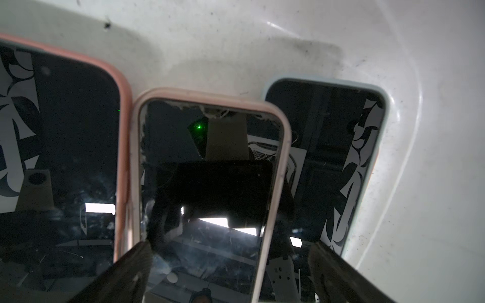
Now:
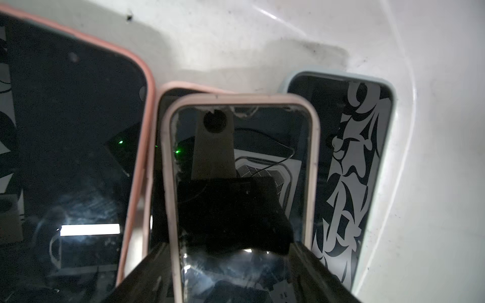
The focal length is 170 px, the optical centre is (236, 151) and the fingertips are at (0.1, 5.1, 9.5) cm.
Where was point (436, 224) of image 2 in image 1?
[431, 235]
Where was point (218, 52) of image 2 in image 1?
[200, 55]
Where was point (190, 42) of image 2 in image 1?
[171, 47]
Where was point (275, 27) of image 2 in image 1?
[261, 27]
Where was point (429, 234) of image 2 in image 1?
[421, 245]
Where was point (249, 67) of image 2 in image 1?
[233, 69]
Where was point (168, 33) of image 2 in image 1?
[147, 39]
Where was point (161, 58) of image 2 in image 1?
[141, 65]
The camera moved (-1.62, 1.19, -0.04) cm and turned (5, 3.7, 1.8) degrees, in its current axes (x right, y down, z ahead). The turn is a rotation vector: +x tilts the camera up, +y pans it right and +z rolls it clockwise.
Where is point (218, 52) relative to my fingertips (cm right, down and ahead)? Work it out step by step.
In image 1: (200, 55)
Lens distortion: small
With the camera's turn undone = (200, 55) rotated by (-5, -3.7, -1.8) degrees = (187, 74)
Shift in x = 187 - 218 = -31 px
Pixels from centre = 187 - 236 = -49 px
Depth = (focal length * move right - pixels from centre * move ahead) / shift = (170 * (-1.62) - (-49) * (-0.04)) / (-31) = (-275.4 - 1.96) / (-31) = -277.36 / (-31) = 8.9 cm
Right of the camera ~ -0.9 cm
Down from the camera ~ -4.9 cm
Offset = (right, down, depth) - fingertips = (-0.9, -4.9, 8.9) - (0.1, 5.1, 9.5) = (-1.0, -10.0, -0.6) cm
Would closing now pinch that exact spot? no
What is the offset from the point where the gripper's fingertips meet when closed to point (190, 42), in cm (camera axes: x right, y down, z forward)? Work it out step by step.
In image 1: (171, 47)
Lens distortion: small
With the camera's turn undone = (171, 47) rotated by (-5, -3.7, -1.8) degrees = (159, 66)
Shift in x = 159 - 190 = -31 px
Pixels from centre = 159 - 236 = -77 px
Depth = (focal length * move right - pixels from centre * move ahead) / shift = (170 * (-1.62) - (-77) * (-0.04)) / (-31) = (-275.4 - 3.08) / (-31) = -278.48 / (-31) = 9.0 cm
Right of the camera ~ -2.4 cm
Down from the camera ~ -5.4 cm
Offset = (right, down, depth) - fingertips = (-2.4, -5.4, 9.0) - (0.1, 5.1, 9.5) = (-2.5, -10.5, -0.5) cm
Would closing now pinch that exact spot? no
